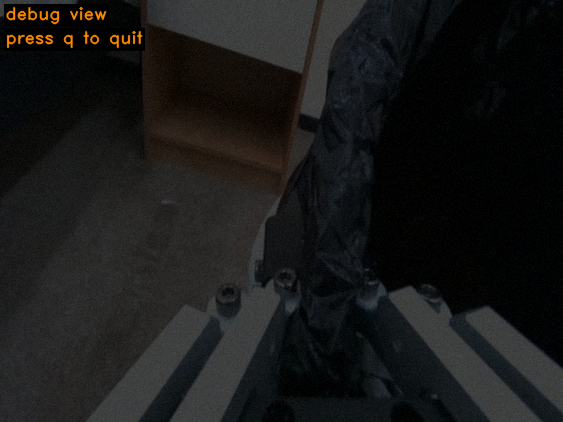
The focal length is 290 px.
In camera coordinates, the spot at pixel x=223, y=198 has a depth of 29.8 inches.
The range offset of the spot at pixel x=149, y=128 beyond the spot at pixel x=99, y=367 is 12.4 inches.
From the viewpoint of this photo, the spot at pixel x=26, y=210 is 23.1 inches away.
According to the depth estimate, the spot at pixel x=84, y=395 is 16.3 inches from the camera.
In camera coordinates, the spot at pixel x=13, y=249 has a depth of 20.8 inches.
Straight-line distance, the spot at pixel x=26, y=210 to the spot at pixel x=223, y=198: 16.2 inches.
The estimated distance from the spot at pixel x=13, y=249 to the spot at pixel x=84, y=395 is 11.0 inches.
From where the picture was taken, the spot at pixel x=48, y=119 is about 31.2 inches away.
